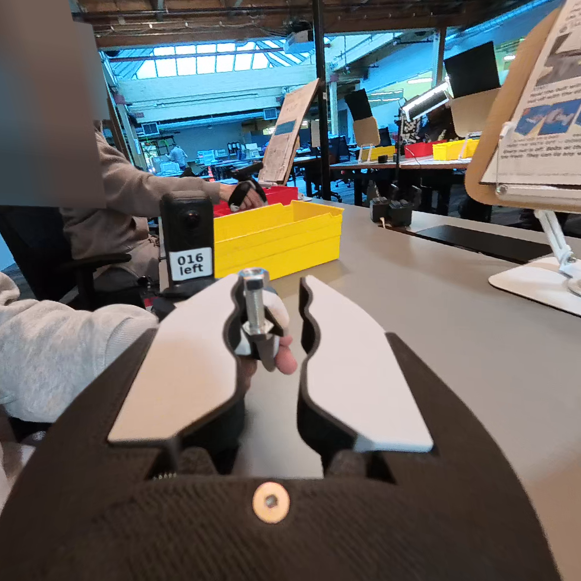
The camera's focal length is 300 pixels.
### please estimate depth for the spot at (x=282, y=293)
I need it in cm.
Maybe 53 centimetres.

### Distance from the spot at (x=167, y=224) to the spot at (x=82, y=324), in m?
Looks like 0.16 metres.

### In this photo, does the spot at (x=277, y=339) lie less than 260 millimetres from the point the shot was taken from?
yes

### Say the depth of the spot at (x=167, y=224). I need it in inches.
About 10 inches from the camera.

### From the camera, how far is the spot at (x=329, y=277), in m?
0.57 metres or so.

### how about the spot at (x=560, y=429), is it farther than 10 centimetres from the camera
yes

